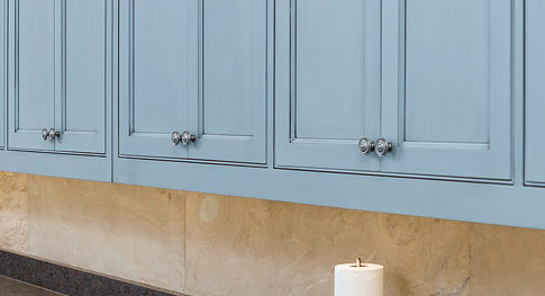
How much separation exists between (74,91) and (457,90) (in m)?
1.45

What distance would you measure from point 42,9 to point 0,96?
392 millimetres

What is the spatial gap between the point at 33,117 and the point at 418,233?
52.8 inches

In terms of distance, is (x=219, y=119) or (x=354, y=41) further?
(x=219, y=119)

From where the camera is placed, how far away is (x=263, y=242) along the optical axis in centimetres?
274

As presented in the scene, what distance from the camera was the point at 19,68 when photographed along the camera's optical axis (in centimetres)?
318

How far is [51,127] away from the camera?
2.99m

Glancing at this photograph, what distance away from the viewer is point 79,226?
11.9 ft

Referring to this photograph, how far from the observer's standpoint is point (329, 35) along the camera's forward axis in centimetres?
196

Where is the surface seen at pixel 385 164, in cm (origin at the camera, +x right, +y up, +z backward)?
(20, -3, -182)

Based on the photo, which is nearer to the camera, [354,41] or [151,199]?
[354,41]

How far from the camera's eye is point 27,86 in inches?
123

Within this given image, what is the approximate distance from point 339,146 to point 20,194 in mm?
2337

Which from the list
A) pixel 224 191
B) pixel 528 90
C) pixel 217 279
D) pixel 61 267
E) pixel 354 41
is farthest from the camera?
pixel 61 267

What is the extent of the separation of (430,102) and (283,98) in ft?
1.39

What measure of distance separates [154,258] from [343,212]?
957 mm

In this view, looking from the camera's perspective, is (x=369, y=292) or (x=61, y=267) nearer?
(x=369, y=292)

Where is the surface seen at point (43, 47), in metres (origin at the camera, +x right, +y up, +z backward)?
(-0.65, 0.28, -3.03)

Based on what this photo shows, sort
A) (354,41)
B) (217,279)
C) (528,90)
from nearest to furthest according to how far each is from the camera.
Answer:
(528,90) → (354,41) → (217,279)

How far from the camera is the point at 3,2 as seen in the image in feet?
10.8

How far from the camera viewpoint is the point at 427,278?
2.23 m

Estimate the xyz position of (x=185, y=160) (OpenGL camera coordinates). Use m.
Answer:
(-0.19, -0.03, -2.41)

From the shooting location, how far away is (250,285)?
9.20 feet
